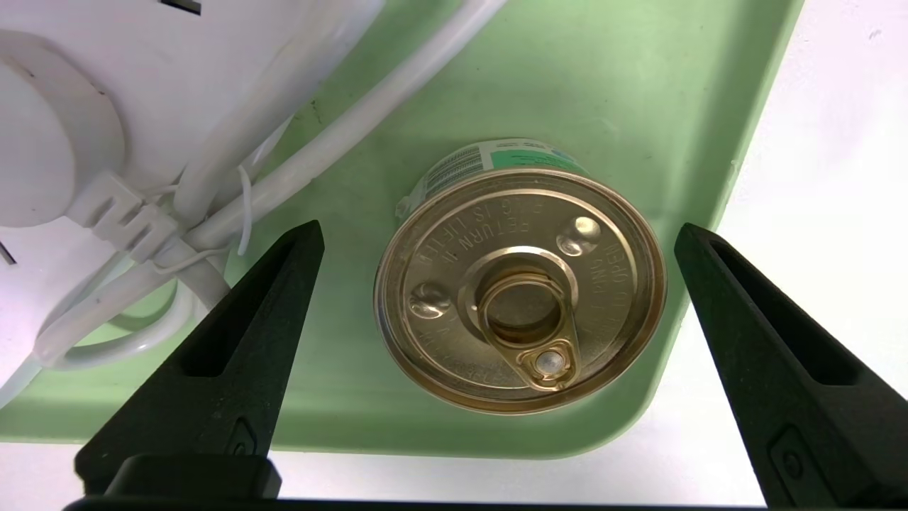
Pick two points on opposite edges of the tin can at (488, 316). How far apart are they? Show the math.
Real span: about 6.2 cm
Edge pixels: (430, 392), (595, 181)
Span in the image = sqrt((595 - 430)^2 + (392 - 181)^2) = 268 px
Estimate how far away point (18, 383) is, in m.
0.129
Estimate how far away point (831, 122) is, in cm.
12.6
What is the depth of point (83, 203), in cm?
8.1
